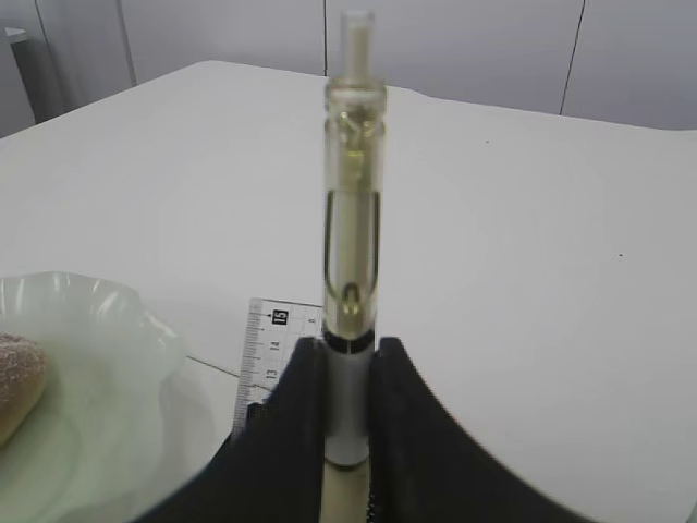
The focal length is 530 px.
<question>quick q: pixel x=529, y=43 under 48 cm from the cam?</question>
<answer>no</answer>
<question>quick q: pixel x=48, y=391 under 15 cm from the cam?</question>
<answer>no</answer>
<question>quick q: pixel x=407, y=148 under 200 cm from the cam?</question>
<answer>yes</answer>
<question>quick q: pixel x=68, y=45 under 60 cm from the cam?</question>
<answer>no</answer>
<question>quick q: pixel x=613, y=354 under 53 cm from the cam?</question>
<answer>yes</answer>
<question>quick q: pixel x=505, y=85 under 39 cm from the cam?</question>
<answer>no</answer>
